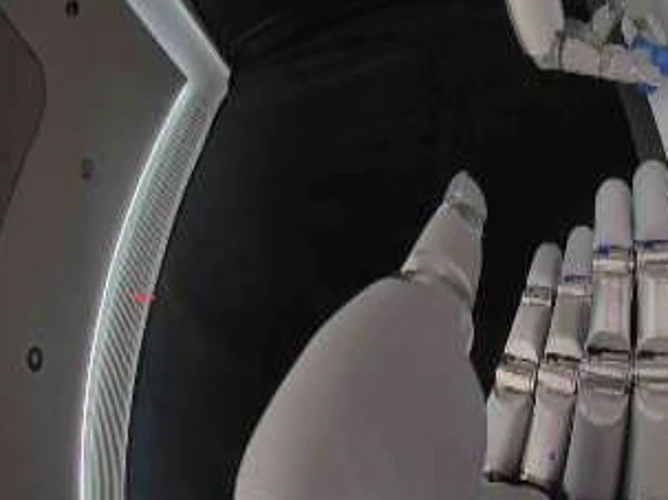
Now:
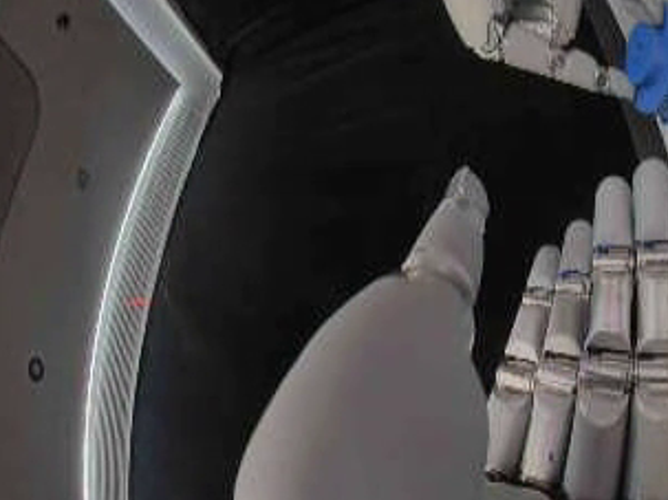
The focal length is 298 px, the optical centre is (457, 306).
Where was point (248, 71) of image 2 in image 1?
[255, 70]
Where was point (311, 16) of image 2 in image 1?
[321, 18]
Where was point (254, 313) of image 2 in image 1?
[256, 315]
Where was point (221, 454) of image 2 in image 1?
[220, 454]
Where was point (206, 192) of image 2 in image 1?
[210, 189]
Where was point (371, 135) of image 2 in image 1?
[378, 143]
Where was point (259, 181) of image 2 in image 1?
[264, 182]
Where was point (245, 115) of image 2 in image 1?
[252, 114]
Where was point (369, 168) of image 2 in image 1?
[375, 176]
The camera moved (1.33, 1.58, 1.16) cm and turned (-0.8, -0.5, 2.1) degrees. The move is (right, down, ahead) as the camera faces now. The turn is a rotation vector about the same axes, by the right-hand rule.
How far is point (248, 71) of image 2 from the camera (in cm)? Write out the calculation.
Match in image 1: (255, 70)
Lens distortion: too large to triangulate
Depth by eye: about 120.7 cm
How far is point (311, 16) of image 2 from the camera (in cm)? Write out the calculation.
Match in image 1: (321, 18)
Lens distortion: too large to triangulate
Depth by eye: about 114.6 cm
